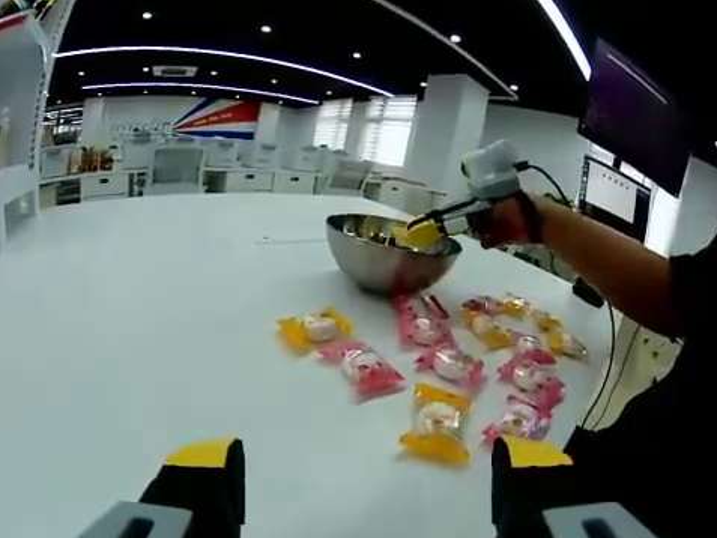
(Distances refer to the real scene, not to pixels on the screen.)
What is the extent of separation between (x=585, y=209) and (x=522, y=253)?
1765mm

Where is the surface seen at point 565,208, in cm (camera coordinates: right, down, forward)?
(28.8, -9.0, 36.9)

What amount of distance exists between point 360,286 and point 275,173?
228.1 centimetres

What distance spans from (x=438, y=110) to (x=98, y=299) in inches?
186.92

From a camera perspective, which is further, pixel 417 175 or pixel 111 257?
pixel 417 175

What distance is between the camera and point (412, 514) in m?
0.148

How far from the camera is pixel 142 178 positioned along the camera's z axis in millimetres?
1852

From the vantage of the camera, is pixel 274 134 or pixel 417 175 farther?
pixel 274 134

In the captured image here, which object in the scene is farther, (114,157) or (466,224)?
(114,157)

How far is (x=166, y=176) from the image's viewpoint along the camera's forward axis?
6.362 feet

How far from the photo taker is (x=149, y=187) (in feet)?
6.237

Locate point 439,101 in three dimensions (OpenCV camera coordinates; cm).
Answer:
(116.4, -248.9, 410.3)

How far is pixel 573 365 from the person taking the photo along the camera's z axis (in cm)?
34.0

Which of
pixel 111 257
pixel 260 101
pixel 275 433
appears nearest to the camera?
pixel 275 433

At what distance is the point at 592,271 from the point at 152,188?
97.86 inches

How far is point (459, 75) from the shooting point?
12.484ft

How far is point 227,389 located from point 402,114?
19.644 ft

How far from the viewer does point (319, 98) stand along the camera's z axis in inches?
243.86

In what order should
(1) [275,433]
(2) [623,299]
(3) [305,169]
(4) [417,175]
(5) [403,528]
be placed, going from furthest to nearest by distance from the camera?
(4) [417,175] → (3) [305,169] → (2) [623,299] → (1) [275,433] → (5) [403,528]

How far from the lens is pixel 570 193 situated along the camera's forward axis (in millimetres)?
3898

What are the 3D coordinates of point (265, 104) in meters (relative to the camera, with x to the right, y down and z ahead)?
(-2.245, -3.972, 6.660)

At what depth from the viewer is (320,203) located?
3.647ft

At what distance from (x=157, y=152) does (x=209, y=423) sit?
229.3 centimetres
